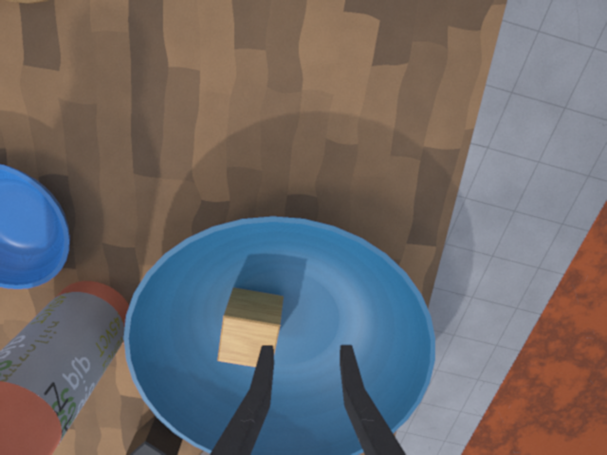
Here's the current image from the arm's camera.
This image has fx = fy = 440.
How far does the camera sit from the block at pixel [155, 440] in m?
0.342 m

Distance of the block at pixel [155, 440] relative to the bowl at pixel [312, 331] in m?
0.152 m

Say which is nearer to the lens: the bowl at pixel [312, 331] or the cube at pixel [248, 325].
the cube

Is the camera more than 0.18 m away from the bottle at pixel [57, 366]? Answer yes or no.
yes

